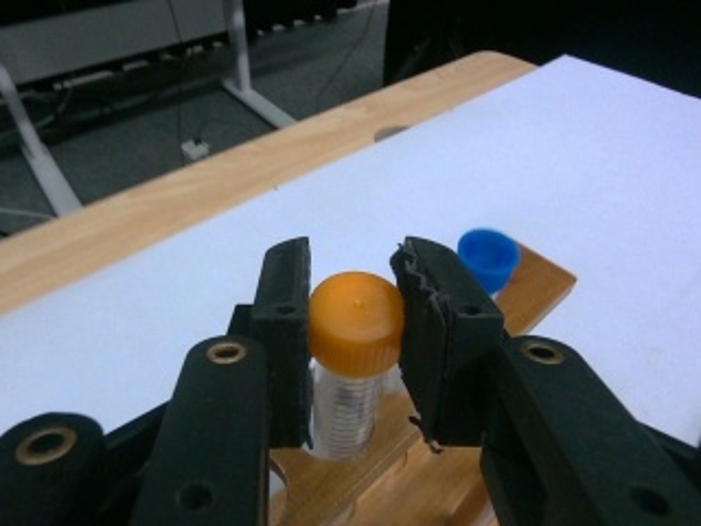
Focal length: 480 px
From the camera's point of view, is the surface at (305,139) more than 30cm away? Yes or no?
Yes.

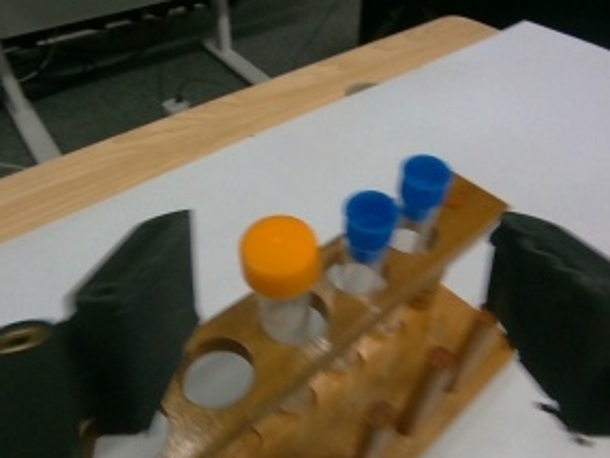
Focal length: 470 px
From the camera's point of view, is the surface at (296,399) more than 50cm away? Yes or no?
No.

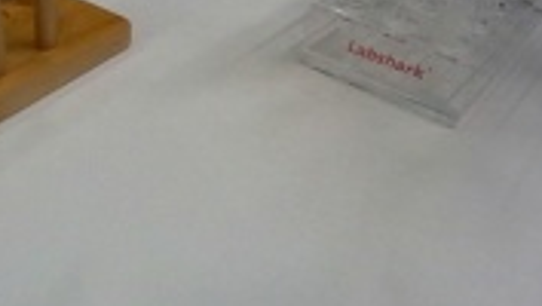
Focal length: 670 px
From the camera's point of view, is the surface at (417,47) more than 20cm away? Yes or no?
Yes.

